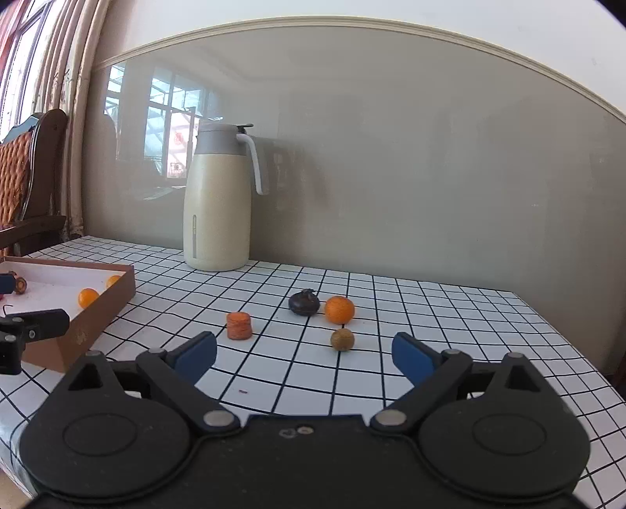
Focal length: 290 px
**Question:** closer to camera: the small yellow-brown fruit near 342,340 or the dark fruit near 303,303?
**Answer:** the small yellow-brown fruit

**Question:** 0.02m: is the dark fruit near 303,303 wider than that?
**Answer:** yes

